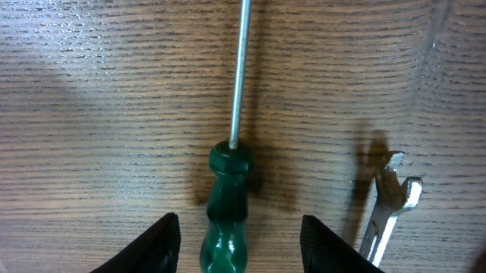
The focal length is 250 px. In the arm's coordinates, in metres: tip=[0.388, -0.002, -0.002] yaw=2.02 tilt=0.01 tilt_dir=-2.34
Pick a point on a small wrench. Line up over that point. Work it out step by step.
Small wrench: pixel (389, 204)
Spot straight below the gripper: (240, 225)
Gap right in the image ≈ 0.052 m
Gap up in the image ≈ 0.014 m
Image right, in the arm's axes = (cos(yaw), sin(yaw)) = (cos(2.02), sin(2.02)) = (-0.434, 0.901)
Image up, in the arm's axes = (-sin(yaw), cos(yaw)) = (-0.901, -0.434)
Move = gap right * image right + gap up * image up = 0.052 * (-0.434, 0.901) + 0.014 * (-0.901, -0.434) = (-0.035, 0.041) m
New position = tip + move = (0.388, -0.002) + (-0.035, 0.041) = (0.353, 0.039) m
Length of the move = sqrt((-0.035)^2 + 0.041^2) = 0.054 m
Lined up before moving (within 0.02 m)? 0.054 >= 0.02, so no
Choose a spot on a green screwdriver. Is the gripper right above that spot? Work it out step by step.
Green screwdriver: pixel (227, 216)
Spot straight below the gripper: (240, 225)
Gap right in the image ≈ -0.005 m
Gap up in the image ≈ 0.009 m
Image right, in the arm's axes = (cos(yaw), sin(yaw)) = (cos(2.02), sin(2.02)) = (-0.434, 0.901)
Image up, in the arm's axes = (-sin(yaw), cos(yaw)) = (-0.901, -0.434)
Move = gap right * image right + gap up * image up = -0.005 * (-0.434, 0.901) + 0.009 * (-0.901, -0.434) = (-0.006, -0.008) m
New position = tip + move = (0.388, -0.002) + (-0.006, -0.008) = (0.382, -0.010) m
Length of the move = sqrt((-0.006)^2 + (-0.008)^2) = 0.010 m
Lined up (within 0.02 m)? 0.010 < 0.02, so yes
